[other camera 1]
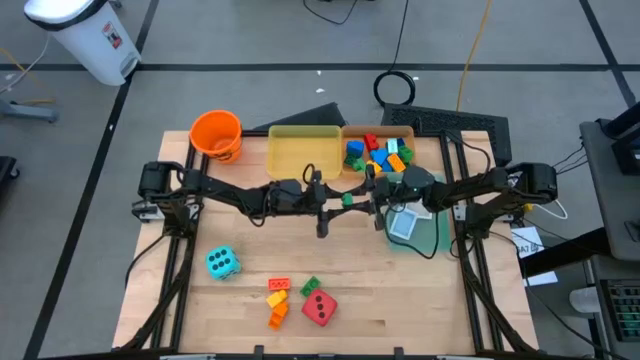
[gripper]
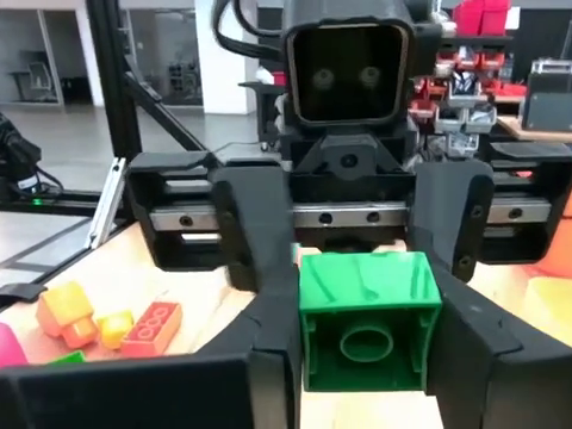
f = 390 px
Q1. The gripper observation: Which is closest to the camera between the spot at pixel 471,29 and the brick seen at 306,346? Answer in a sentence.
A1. Looking at the spot at pixel 471,29 and the brick seen at 306,346, the camera sits closer to the brick seen at 306,346.

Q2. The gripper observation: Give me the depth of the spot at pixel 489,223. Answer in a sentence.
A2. In camera coordinates, the spot at pixel 489,223 has a depth of 16.1 centimeters.

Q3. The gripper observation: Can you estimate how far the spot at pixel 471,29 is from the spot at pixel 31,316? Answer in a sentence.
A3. Measured point to point, the spot at pixel 31,316 and the spot at pixel 471,29 are 209.1 centimeters apart.

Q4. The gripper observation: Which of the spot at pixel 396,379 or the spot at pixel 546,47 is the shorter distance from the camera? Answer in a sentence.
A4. In the depth comparison of the spot at pixel 396,379 and the spot at pixel 546,47, the closer one is the spot at pixel 396,379.

